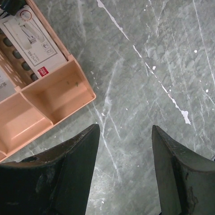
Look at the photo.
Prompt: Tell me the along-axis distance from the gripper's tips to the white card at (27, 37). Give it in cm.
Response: 17.3cm

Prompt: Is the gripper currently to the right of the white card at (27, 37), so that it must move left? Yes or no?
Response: yes

